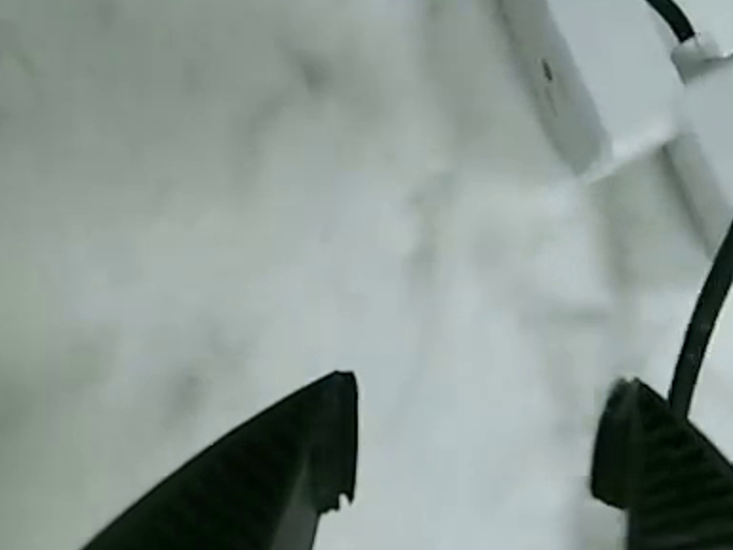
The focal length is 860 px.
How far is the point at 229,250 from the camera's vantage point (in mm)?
192

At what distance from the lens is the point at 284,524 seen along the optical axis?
0.340 ft

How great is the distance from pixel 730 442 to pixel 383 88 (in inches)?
4.57

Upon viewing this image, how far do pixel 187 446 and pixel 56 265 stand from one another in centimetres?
4.9

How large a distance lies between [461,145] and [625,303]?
0.174 ft

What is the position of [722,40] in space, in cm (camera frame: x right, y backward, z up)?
(8.3, -20.0, 5.4)

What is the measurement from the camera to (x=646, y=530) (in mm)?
96

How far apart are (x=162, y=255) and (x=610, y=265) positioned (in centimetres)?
10.2

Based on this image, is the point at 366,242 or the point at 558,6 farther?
the point at 366,242

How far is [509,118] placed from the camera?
0.197 m

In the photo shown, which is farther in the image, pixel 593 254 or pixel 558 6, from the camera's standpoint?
pixel 593 254

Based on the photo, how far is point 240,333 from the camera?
193 millimetres

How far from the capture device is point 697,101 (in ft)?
0.576

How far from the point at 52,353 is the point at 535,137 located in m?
0.117

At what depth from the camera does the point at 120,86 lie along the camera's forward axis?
0.621 feet

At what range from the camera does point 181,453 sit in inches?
7.58

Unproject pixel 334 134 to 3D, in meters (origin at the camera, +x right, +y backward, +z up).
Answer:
(-0.007, -0.193, 0.031)

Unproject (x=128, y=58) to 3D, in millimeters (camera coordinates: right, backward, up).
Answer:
(-51, -189, 47)

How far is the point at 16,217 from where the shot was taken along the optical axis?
0.617 ft

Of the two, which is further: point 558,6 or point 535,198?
point 535,198
